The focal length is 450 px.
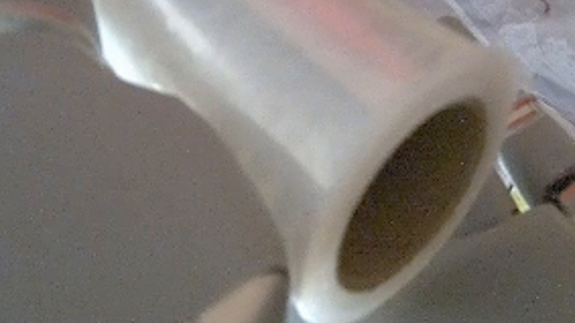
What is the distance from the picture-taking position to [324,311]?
68 mm

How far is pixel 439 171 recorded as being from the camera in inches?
2.91

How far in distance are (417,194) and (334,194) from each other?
0.073ft

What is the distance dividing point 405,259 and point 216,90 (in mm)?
40

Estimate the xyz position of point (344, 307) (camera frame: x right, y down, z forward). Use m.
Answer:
(0.009, 0.020, 0.069)

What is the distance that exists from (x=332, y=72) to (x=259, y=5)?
0.064 ft

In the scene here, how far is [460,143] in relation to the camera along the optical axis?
0.231ft

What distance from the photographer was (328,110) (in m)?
0.062

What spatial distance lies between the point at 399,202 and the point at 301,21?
3.2cm

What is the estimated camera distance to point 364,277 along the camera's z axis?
0.071 metres

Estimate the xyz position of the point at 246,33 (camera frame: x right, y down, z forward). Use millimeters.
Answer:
(-6, -19, 73)

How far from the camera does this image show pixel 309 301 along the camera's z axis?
2.63 inches

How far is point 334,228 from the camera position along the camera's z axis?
0.062m

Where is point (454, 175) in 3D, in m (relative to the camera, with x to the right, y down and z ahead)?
(0.028, 0.002, 0.073)

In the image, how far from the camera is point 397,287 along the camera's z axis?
72 mm

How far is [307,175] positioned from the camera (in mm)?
62
